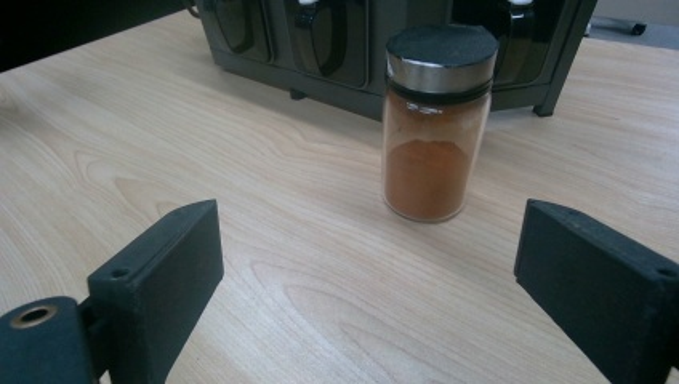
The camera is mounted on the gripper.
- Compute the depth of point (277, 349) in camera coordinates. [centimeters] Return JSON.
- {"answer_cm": 18.0}
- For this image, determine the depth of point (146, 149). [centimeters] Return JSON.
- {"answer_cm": 31.9}
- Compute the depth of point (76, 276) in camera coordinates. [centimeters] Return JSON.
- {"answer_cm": 21.8}
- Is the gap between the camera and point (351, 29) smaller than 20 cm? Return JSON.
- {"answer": false}
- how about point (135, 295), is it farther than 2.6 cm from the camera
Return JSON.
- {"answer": true}
